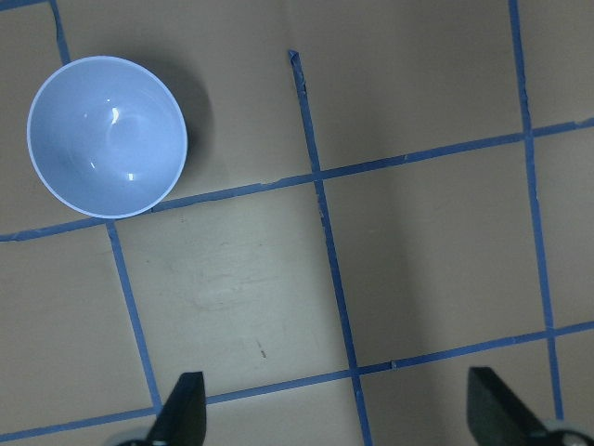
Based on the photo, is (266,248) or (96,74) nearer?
(96,74)

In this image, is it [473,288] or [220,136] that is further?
[473,288]

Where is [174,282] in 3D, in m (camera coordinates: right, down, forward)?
(-0.145, 0.067, 0.499)

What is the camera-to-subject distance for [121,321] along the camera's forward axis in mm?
503

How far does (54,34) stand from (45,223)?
204mm

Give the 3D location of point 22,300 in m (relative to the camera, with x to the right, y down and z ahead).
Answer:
(-0.320, 0.088, 0.497)

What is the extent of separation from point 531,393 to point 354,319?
0.792 feet

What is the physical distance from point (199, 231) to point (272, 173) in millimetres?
107

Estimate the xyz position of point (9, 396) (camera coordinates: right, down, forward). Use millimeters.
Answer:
(-347, 205, 513)

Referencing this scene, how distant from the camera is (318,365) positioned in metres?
0.517

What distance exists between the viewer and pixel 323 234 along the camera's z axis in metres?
0.495

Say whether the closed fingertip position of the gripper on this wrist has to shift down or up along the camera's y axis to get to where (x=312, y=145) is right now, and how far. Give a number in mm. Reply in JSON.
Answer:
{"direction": "up", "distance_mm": 146}

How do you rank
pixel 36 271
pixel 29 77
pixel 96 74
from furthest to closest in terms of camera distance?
1. pixel 36 271
2. pixel 29 77
3. pixel 96 74

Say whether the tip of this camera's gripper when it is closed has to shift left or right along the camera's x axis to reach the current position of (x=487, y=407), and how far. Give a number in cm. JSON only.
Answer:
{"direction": "right", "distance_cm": 4.4}

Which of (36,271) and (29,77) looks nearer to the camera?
(29,77)

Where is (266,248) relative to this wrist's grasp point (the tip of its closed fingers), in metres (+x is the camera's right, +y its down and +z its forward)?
(-0.050, -0.030, 0.335)

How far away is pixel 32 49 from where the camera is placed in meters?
0.458

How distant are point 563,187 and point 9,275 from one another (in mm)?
642

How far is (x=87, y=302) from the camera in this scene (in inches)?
19.65

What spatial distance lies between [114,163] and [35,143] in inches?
3.10

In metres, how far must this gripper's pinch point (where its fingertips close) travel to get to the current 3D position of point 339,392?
0.392

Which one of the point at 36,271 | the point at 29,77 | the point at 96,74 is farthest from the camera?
the point at 36,271

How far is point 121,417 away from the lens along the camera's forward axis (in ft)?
1.709

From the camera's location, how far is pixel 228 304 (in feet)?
1.653

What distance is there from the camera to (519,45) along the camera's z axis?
1.540 feet

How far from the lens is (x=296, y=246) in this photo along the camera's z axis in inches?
19.52

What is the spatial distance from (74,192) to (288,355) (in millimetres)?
294
